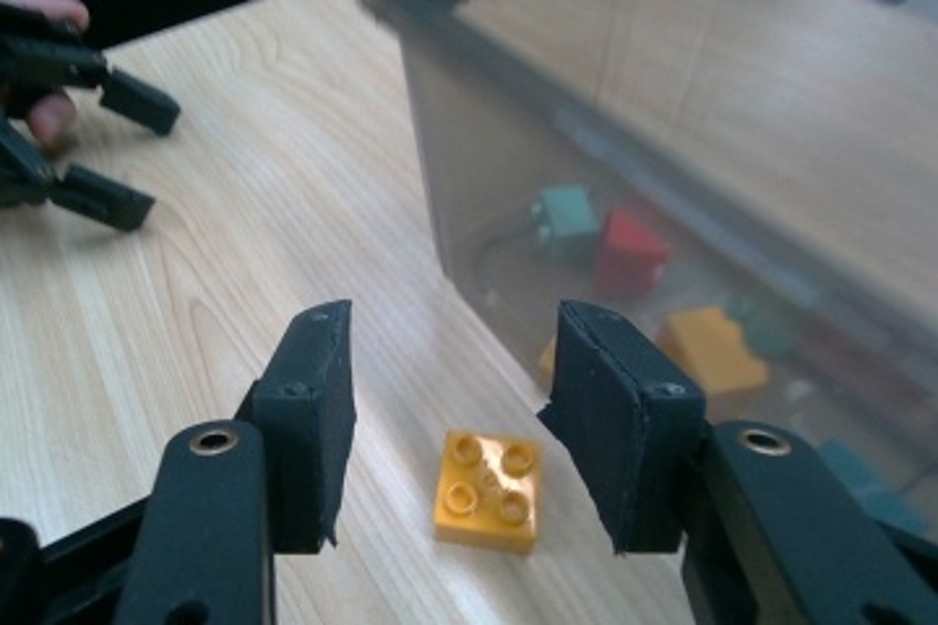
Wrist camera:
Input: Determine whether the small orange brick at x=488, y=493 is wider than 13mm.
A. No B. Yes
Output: B
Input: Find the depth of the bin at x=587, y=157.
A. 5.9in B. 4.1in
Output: B
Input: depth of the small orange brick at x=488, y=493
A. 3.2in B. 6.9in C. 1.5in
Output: B
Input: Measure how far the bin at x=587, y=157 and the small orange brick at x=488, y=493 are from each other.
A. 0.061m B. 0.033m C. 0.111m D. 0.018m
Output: C
